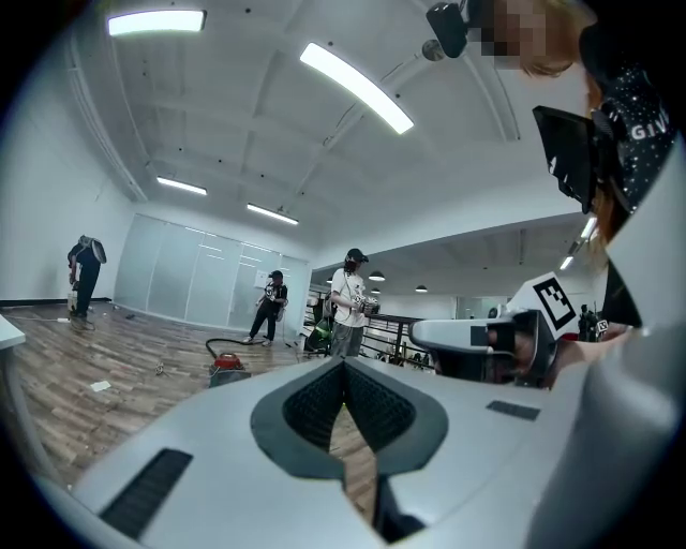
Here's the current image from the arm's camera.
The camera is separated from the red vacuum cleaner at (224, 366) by 1.13 m.
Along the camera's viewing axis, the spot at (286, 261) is 4.93 m out.
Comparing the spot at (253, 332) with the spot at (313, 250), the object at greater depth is the spot at (313, 250).
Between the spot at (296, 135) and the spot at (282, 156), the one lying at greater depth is the spot at (282, 156).
